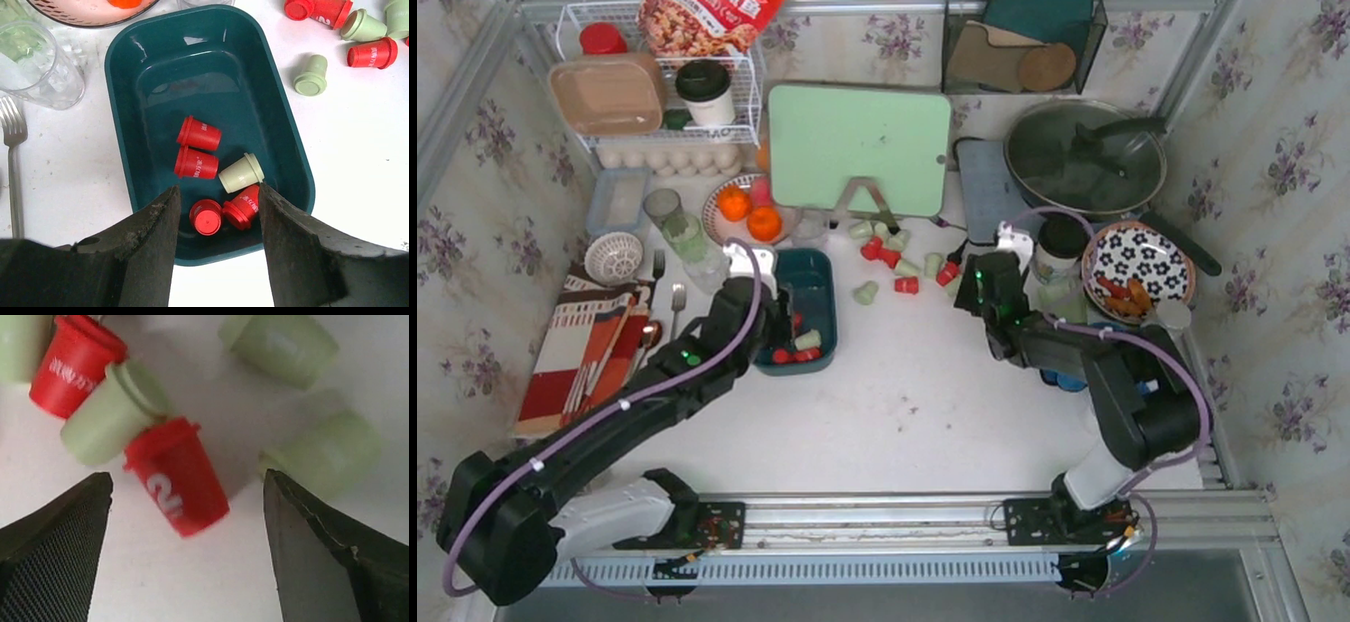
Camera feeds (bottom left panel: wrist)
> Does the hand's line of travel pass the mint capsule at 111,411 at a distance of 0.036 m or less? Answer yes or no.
yes
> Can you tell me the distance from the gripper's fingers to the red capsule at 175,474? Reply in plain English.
About 0.022 m.
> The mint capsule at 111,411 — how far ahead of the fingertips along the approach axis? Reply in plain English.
0.039 m.
